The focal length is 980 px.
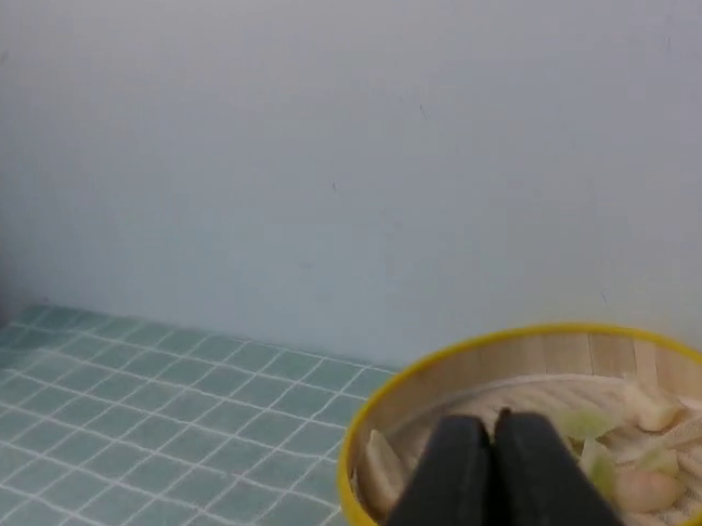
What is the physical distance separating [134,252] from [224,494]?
1.150ft

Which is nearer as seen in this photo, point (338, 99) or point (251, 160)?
point (338, 99)

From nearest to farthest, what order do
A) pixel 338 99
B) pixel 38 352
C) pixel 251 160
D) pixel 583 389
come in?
pixel 583 389 < pixel 338 99 < pixel 251 160 < pixel 38 352

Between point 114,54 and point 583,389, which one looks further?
point 114,54

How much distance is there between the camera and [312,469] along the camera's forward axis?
0.755 metres

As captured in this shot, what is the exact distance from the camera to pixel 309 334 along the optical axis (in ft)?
3.004

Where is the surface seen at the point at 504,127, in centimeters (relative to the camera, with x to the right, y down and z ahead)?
(10.8, -9.6, 68.6)

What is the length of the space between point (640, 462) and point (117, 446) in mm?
446

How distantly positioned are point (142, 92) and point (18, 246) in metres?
0.334

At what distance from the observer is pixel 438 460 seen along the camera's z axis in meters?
0.101

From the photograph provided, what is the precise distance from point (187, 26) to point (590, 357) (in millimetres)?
426

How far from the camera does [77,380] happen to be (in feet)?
3.211

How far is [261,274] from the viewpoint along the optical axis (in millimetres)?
919

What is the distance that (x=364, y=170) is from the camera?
785mm

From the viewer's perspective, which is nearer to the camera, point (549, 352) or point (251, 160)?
point (549, 352)

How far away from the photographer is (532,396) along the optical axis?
2.351ft

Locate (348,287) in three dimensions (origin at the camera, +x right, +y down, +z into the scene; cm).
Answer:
(-0.2, 2.1, 85.6)

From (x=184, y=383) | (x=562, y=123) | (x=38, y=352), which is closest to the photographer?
(x=562, y=123)

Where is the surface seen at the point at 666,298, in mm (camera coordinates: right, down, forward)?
(219, 25, 667)

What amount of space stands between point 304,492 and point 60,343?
0.437 metres

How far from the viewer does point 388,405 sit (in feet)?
2.283

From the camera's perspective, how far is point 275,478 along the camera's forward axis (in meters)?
0.753

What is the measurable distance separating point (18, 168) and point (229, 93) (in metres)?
0.344
